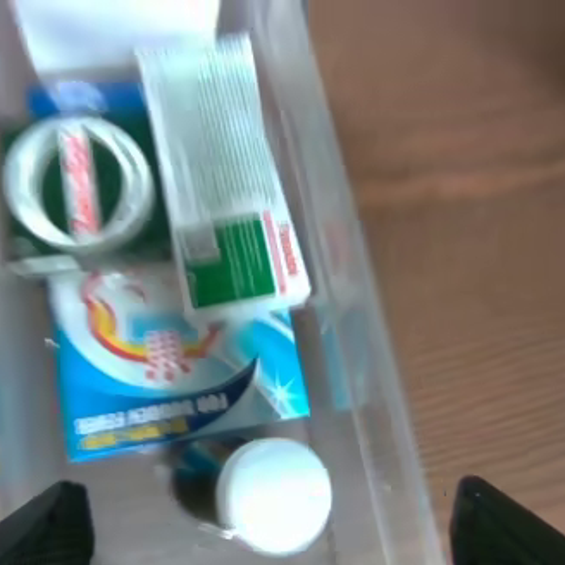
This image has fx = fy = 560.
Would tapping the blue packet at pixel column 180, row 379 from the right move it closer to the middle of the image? no
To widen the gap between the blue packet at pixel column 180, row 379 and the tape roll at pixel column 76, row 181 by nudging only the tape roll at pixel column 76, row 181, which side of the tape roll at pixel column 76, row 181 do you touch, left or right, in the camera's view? right
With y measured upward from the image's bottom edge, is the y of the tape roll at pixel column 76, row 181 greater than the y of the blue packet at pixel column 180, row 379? yes
